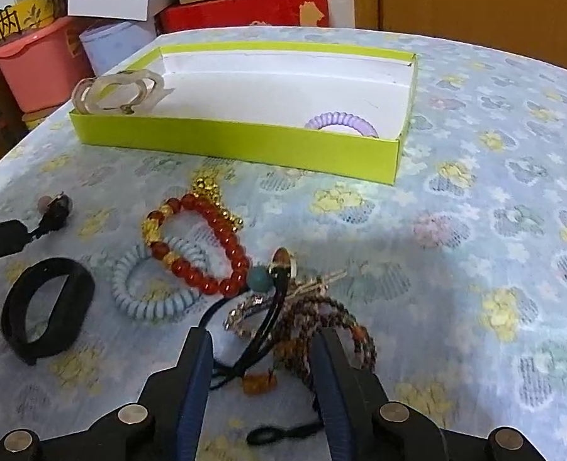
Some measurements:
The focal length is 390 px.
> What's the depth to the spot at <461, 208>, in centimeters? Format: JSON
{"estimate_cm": 21.6}
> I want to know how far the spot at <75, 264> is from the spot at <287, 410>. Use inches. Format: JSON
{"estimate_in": 5.5}
